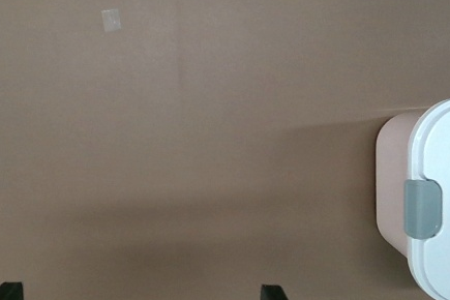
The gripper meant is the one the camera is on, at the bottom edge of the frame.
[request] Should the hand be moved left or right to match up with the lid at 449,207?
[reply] right
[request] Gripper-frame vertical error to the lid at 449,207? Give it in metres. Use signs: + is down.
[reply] 0.032
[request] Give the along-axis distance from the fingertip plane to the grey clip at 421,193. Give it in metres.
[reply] 0.266
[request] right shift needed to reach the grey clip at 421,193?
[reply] Yes.
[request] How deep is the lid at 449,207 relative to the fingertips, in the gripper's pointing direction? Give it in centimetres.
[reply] 26.7
